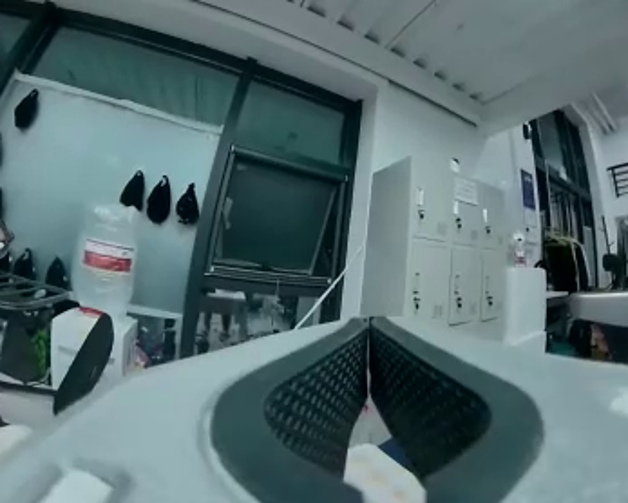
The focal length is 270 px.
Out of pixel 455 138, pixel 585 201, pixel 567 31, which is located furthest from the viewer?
pixel 585 201

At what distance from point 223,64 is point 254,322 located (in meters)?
1.881

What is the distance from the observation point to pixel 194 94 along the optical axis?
1.756 m

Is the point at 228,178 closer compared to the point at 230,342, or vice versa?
the point at 228,178

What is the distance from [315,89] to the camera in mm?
1984

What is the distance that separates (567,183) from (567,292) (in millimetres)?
2806

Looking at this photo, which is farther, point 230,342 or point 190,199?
point 230,342

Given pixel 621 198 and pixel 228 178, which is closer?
pixel 228 178

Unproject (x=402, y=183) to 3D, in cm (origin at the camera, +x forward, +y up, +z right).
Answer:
(142.6, 36.8, 48.6)

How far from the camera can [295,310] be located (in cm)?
203.8

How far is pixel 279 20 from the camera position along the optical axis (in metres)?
1.465

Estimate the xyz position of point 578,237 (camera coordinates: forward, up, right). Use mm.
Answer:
(3744, -30, 4872)

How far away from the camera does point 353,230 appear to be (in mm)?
1919

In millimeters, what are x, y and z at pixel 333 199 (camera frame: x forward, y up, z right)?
(2080, 392, 146)

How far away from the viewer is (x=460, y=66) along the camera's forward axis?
172.2 centimetres

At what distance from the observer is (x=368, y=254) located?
5.556 feet

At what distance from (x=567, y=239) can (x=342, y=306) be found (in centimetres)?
285.8

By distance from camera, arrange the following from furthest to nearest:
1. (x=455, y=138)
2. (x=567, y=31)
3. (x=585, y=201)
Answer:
(x=585, y=201) > (x=455, y=138) > (x=567, y=31)

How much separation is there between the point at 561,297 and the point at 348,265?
2.301 m

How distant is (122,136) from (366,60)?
180.6 centimetres

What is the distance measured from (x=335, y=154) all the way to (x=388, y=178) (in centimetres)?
76.6

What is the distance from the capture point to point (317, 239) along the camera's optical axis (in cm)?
217.2

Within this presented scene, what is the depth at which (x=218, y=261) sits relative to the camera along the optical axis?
1979mm
